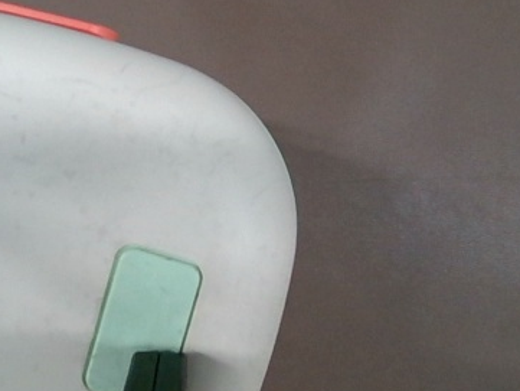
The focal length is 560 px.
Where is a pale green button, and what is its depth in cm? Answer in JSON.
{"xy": [153, 287], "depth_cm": 16.6}
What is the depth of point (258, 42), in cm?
33.6
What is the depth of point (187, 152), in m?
0.167
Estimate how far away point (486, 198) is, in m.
0.322
